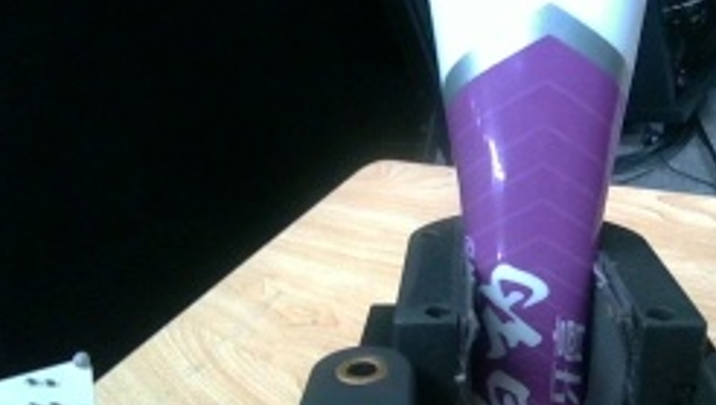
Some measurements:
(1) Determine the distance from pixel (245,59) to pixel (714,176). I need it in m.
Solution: About 1.023 m apart.
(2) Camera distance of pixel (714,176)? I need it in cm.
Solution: About 131.1 cm from the camera.
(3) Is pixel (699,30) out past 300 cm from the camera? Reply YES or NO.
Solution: NO
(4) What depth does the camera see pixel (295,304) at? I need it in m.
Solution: About 0.495 m.
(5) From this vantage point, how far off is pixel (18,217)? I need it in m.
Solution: I'd say 1.057 m.
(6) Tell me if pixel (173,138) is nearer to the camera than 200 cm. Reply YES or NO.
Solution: YES
